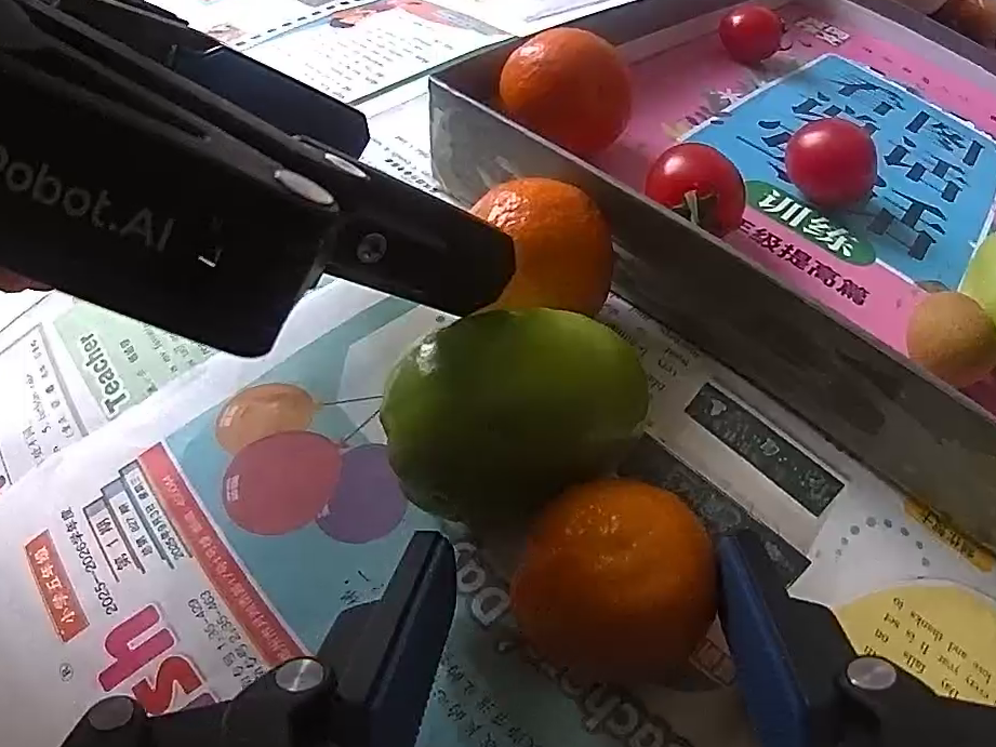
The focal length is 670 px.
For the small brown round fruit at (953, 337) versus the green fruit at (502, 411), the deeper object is the small brown round fruit.
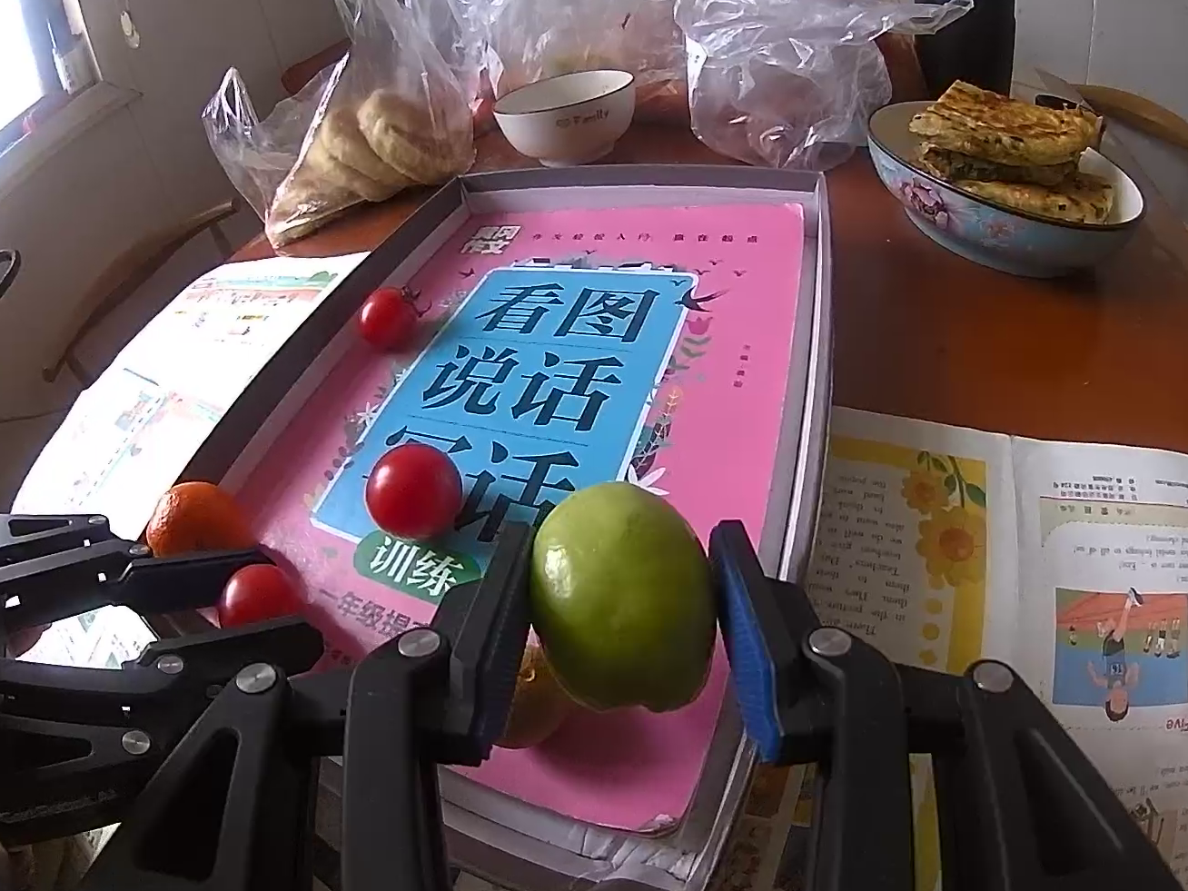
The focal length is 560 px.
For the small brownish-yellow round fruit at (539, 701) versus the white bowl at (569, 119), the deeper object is the white bowl.
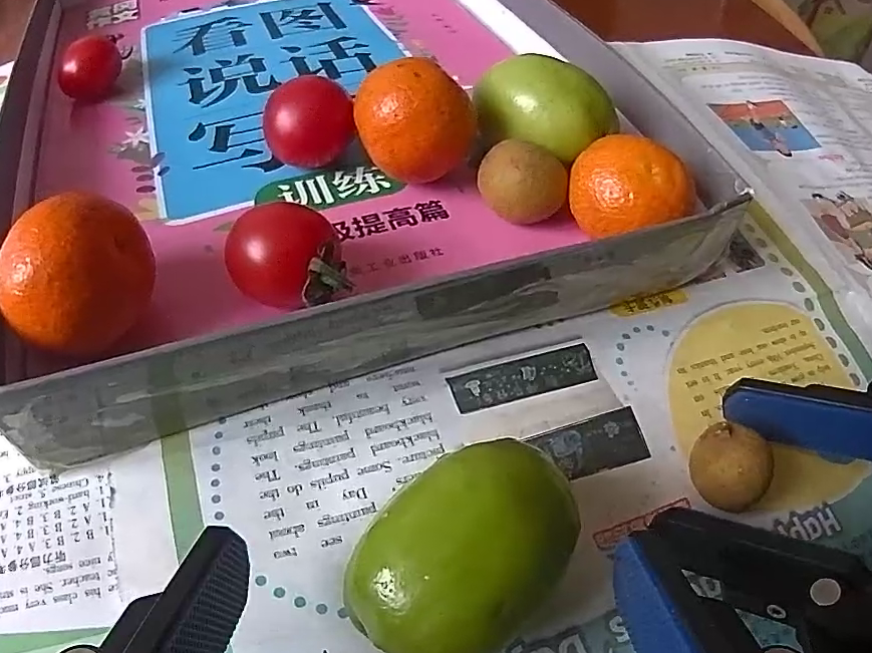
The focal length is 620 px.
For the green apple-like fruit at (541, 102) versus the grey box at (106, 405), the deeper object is the green apple-like fruit.
